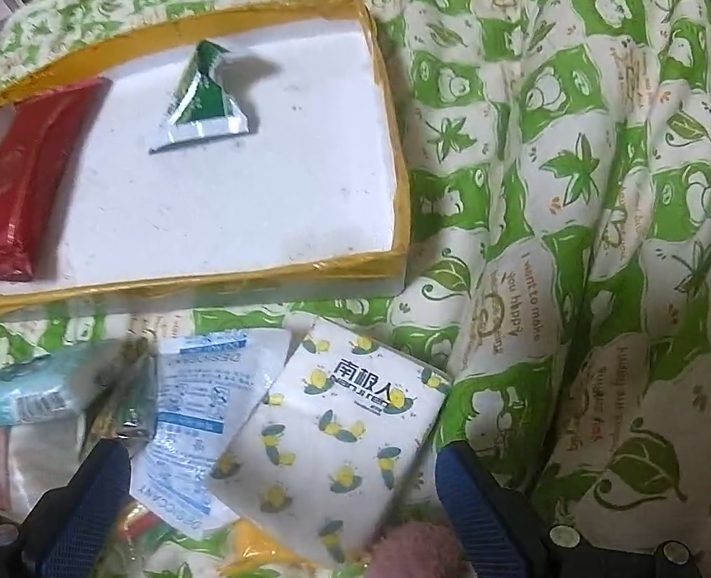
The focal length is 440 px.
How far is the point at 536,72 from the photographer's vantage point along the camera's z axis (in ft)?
0.544

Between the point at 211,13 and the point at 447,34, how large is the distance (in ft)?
0.480

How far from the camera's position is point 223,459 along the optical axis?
129 millimetres

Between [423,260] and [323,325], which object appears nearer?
[323,325]

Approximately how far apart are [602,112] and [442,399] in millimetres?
128

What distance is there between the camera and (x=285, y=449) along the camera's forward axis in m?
0.130

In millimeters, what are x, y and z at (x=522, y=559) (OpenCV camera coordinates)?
(32, 47, 64)

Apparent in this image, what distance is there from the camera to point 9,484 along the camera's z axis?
0.131 meters

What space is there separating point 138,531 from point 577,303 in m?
0.200

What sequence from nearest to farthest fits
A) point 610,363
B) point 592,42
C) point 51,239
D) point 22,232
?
point 610,363 → point 592,42 → point 22,232 → point 51,239

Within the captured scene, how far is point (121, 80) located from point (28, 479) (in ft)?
0.880

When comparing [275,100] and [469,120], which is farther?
[275,100]

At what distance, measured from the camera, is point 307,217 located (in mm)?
209

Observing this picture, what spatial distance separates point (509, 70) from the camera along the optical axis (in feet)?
0.741

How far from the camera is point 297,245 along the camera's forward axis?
0.204 metres

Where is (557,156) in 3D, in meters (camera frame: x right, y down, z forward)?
(0.076, -0.049, 0.146)

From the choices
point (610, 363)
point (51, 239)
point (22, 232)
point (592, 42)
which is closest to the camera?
point (610, 363)

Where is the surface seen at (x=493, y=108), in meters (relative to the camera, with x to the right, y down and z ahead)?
(0.076, -0.096, 0.213)

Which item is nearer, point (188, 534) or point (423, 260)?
point (188, 534)

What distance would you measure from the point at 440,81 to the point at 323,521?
22.2 cm

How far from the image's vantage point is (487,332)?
14.5cm

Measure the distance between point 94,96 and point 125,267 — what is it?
0.510ft

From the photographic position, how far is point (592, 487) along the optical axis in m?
0.104
